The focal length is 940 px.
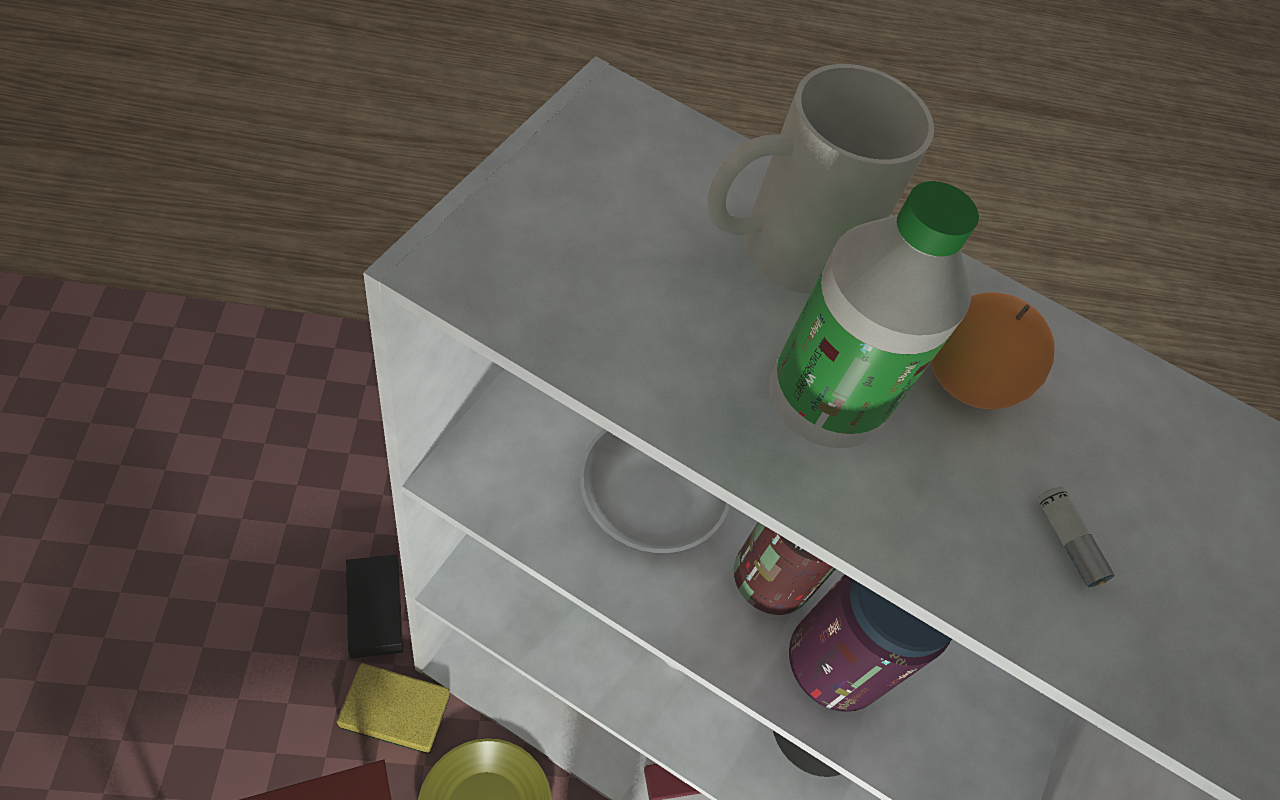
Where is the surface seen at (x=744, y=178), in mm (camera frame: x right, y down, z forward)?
(65, -138, 586)

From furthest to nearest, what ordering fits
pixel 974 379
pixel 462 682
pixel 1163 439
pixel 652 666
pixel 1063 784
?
pixel 462 682 > pixel 652 666 > pixel 1063 784 > pixel 1163 439 > pixel 974 379

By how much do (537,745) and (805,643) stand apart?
0.55m

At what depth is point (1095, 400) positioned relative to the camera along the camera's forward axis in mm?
536

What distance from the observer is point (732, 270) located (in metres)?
0.54

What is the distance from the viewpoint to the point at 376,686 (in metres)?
1.07

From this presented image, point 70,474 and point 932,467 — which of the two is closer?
point 932,467

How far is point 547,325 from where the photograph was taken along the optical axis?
0.50 metres

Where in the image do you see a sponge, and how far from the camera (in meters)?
(394, 708), 1.061 meters

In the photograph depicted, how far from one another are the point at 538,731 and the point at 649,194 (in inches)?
29.05

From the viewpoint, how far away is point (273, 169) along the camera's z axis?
248.2 centimetres

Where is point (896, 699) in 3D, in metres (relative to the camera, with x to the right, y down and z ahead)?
(0.184, 0.215, 0.675)

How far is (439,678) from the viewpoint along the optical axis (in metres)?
1.10

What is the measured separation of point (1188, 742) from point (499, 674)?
0.82 metres

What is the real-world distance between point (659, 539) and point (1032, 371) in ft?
1.03

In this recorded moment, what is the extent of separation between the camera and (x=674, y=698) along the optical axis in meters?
0.89

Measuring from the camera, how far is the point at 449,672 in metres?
1.11

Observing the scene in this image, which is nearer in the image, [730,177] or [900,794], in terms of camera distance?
[730,177]

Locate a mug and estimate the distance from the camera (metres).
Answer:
[823,174], 0.472 metres
